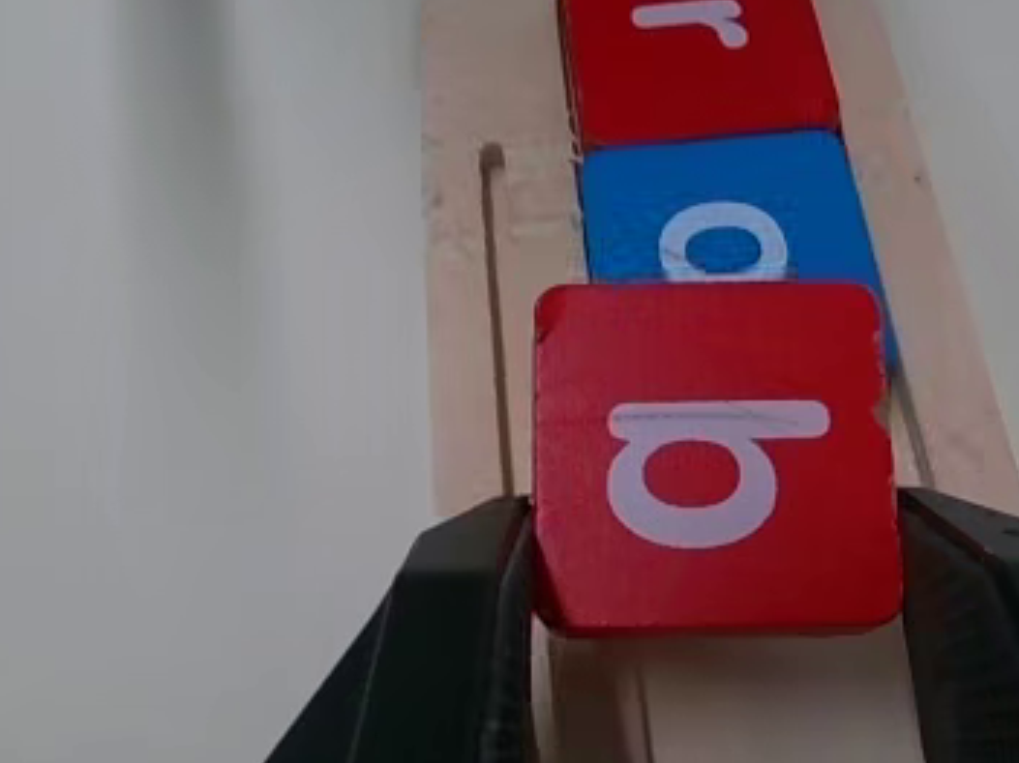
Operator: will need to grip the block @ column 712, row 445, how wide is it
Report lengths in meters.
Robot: 0.030 m.
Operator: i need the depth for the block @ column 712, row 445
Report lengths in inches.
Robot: 3.8 in.
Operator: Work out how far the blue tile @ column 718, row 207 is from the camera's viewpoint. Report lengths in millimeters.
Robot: 128 mm.
